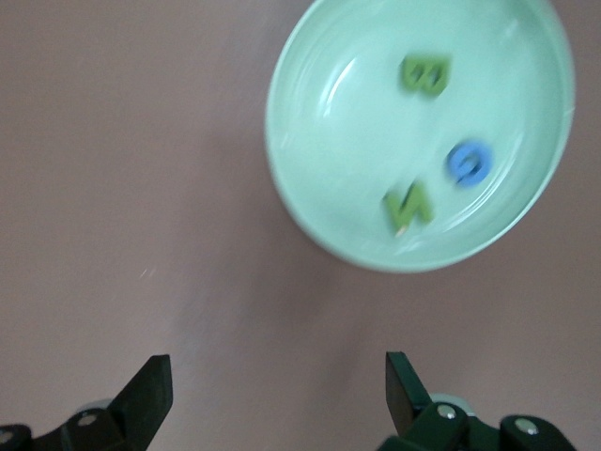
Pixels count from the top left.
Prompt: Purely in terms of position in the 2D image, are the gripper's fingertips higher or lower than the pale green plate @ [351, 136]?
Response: Lower.

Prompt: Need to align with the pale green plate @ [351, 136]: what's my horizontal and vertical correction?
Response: Right: 4.6 cm, up: 11.2 cm.

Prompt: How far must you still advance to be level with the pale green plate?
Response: 10.6 cm.

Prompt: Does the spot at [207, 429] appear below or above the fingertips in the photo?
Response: Below.

